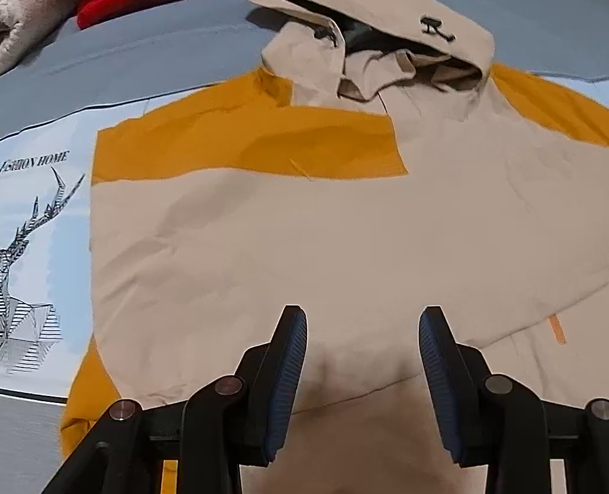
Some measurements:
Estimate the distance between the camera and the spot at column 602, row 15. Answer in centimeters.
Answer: 49.8 cm
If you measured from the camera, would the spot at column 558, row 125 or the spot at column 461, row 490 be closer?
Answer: the spot at column 461, row 490
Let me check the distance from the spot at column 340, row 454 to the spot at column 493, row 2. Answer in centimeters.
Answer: 68.6 cm
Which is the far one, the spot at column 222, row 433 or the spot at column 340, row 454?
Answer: the spot at column 340, row 454
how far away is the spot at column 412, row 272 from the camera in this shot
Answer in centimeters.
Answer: 24.3 cm
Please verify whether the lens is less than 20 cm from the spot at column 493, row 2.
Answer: no
